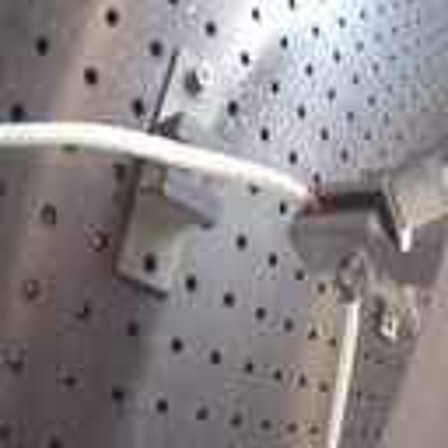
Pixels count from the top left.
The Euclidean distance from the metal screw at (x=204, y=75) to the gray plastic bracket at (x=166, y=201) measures 2.3 inches.
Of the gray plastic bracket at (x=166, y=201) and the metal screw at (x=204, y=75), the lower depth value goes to the gray plastic bracket.
